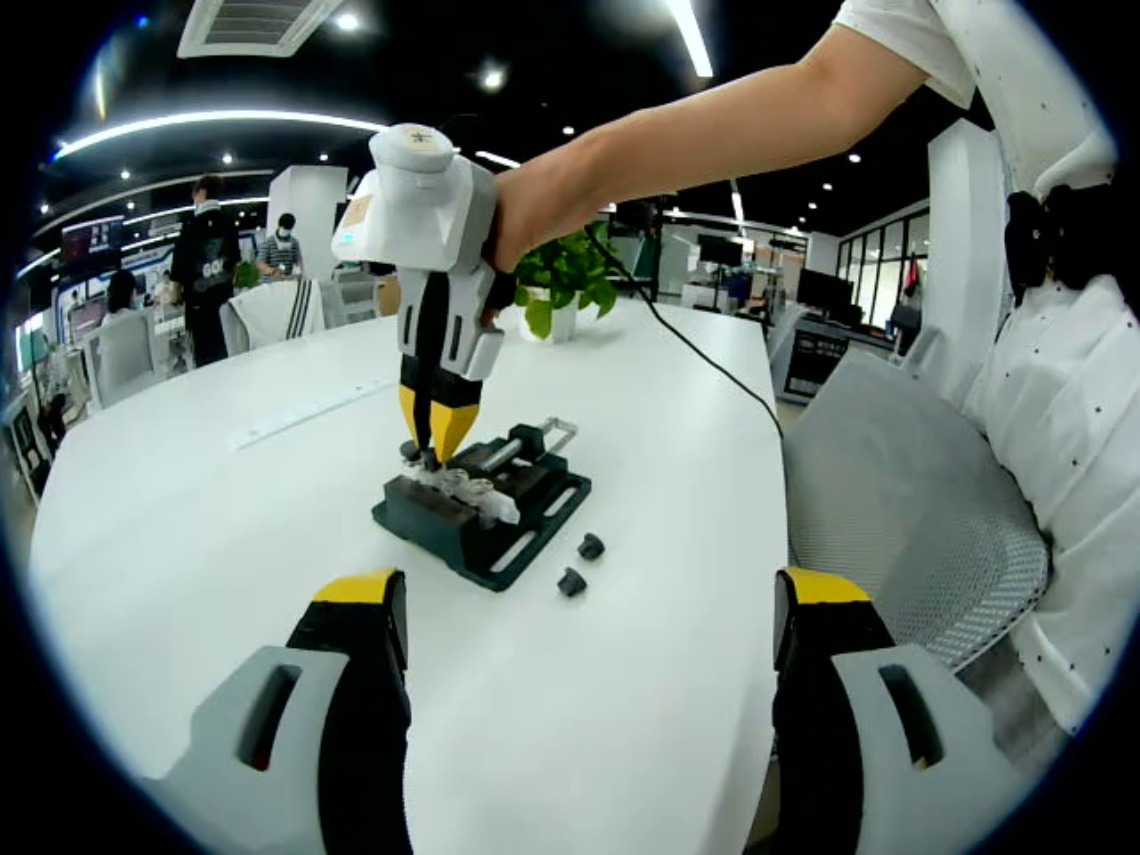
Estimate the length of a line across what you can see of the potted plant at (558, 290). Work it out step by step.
Real span ≈ 20.6 cm
Edge pixels: (517, 304), (603, 275)
Apparent span = √((603 - 517)² + (304 - 275)²) = 91 px
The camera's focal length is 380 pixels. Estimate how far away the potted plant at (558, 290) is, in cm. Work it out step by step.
Distance = focal length · real span / apparent span = 380 · 20.6 / 91 = 86.0 cm
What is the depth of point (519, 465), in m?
0.337
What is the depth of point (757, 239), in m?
5.789
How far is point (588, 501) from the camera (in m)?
0.332
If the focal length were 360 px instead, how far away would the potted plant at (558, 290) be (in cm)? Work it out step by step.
Distance = focal length · real span / apparent span = 360 · 20.6 / 91 = 81.5 cm
